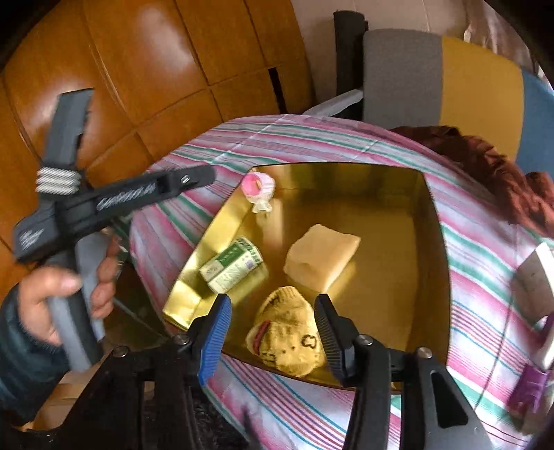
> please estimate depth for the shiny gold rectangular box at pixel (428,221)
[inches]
8.3 inches
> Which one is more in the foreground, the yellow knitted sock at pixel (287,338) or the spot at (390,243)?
the yellow knitted sock at pixel (287,338)
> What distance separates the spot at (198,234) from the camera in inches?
13.8 inches
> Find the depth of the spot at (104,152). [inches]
22.6 inches
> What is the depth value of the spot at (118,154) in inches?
24.6 inches
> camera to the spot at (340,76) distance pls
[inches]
32.1 inches
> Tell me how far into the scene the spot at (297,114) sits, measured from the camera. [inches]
46.1 inches
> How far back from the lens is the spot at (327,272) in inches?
7.9 inches
